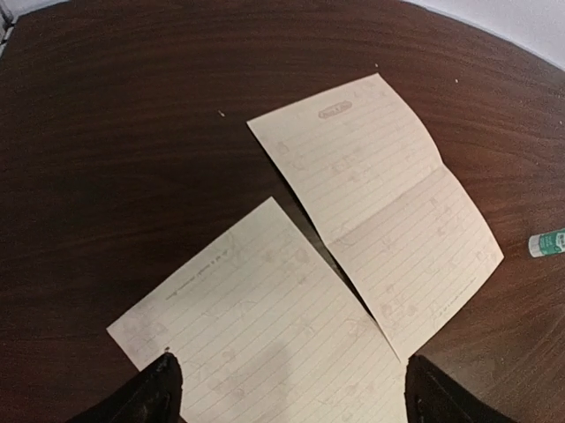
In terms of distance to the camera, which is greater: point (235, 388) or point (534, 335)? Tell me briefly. Of the two, point (235, 388) and point (534, 335), the farther is point (534, 335).
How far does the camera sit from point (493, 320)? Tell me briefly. The estimated depth of point (493, 320) from the camera is 21.8 cm.
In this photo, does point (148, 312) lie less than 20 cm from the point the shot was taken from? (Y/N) Y
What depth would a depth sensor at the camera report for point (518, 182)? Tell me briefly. The depth of point (518, 182) is 26.6 cm.
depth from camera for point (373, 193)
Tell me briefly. From where the picture was taken, point (373, 193) is about 21.4 cm away.
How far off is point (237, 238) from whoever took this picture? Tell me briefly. Point (237, 238) sits 18.7 cm from the camera.
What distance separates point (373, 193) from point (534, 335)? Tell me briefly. From point (373, 193) to point (534, 335) it is 24.6 cm.
